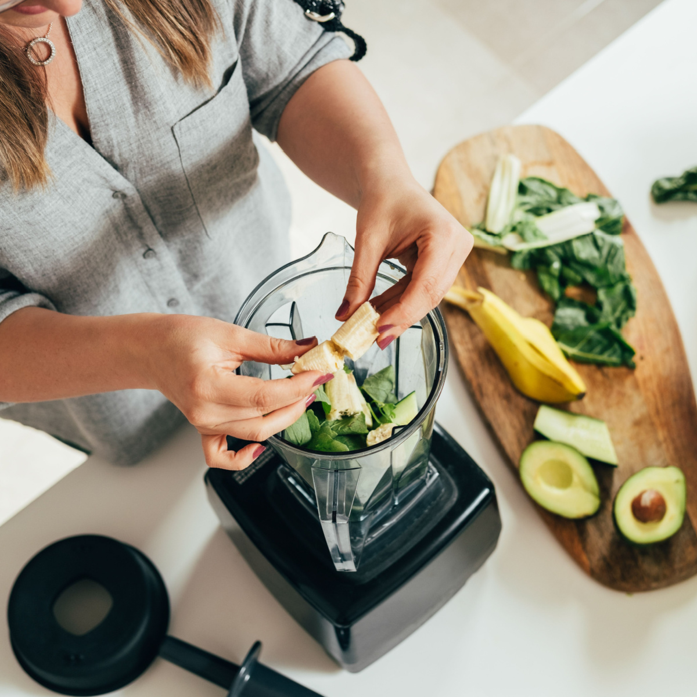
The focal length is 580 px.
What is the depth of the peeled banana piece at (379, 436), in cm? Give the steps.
Edges: (366, 441), (395, 425)
True size ≈ 3.7 cm
Size in pixels = √((395 - 366)² + (441 - 425)²) = 33 px
Depth = focal length · true size / size in pixels = 580 · 3.7 / 33 = 65.0 cm
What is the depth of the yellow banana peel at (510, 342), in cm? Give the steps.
Edges: (478, 287), (571, 401)
True size ≈ 25.9 cm
Size in pixels = √((571 - 478)² + (401 - 287)²) = 147 px
Depth = focal length · true size / size in pixels = 580 · 25.9 / 147 = 102.2 cm
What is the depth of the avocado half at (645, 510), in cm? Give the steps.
Edges: (649, 467), (649, 543)
True size ≈ 11.8 cm
Size in pixels = 543 - 467 = 76 px
Depth = focal length · true size / size in pixels = 580 · 11.8 / 76 = 90.1 cm
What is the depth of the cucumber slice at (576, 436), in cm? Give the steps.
Edges: (533, 424), (615, 452)
True size ≈ 14.5 cm
Size in pixels = √((615 - 533)² + (452 - 424)²) = 87 px
Depth = focal length · true size / size in pixels = 580 · 14.5 / 87 = 96.7 cm
